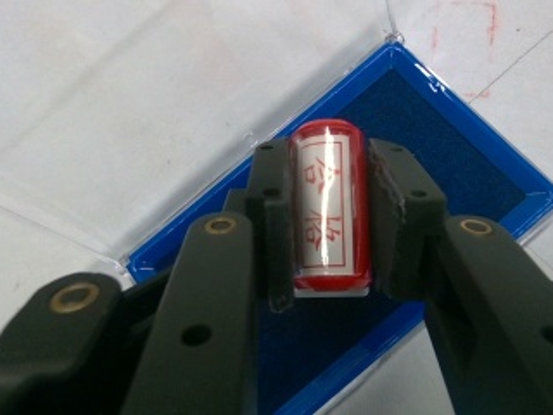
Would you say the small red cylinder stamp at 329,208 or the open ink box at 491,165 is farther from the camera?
open ink box
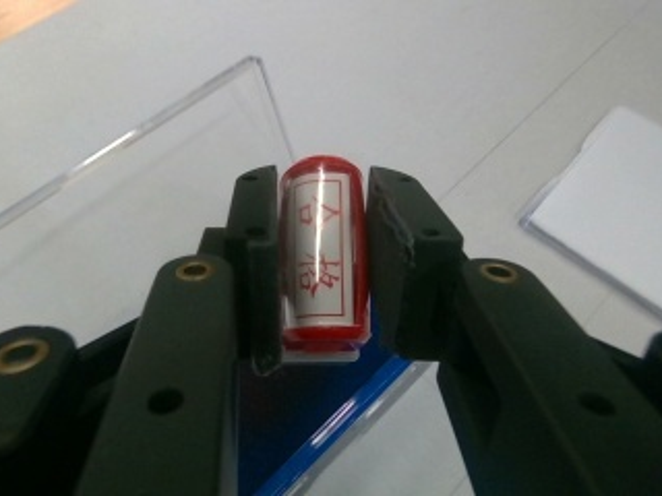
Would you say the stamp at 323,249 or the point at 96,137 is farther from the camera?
point at 96,137
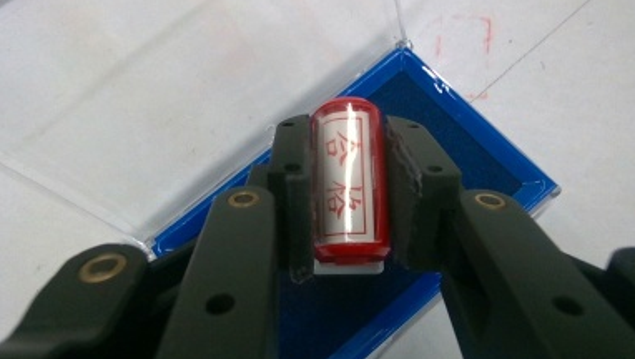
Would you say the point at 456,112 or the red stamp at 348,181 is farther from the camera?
point at 456,112
